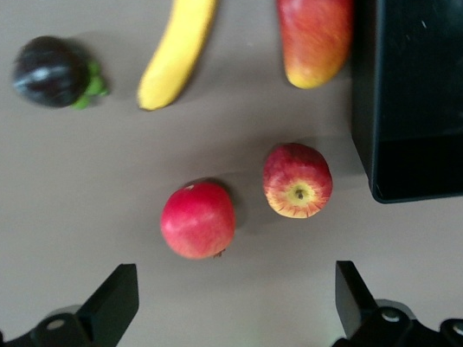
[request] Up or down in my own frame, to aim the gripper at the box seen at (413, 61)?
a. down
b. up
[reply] b.
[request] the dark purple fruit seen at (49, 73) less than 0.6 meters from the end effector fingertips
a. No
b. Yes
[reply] b.
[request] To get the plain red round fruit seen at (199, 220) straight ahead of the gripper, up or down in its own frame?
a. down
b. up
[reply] a.
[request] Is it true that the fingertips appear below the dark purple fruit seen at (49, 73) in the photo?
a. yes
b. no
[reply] a.
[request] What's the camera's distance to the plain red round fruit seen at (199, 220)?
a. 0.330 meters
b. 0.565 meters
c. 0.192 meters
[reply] a.
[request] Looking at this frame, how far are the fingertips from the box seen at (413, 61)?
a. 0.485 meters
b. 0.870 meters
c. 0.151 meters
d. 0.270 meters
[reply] d.
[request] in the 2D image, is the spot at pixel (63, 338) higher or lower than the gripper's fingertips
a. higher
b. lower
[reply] b.
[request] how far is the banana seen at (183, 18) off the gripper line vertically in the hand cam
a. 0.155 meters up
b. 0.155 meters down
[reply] a.
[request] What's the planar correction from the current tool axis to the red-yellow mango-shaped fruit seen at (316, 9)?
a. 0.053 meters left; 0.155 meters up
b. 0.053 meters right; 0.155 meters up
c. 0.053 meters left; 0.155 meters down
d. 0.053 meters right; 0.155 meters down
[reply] b.
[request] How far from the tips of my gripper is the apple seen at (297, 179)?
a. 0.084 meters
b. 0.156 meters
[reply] b.
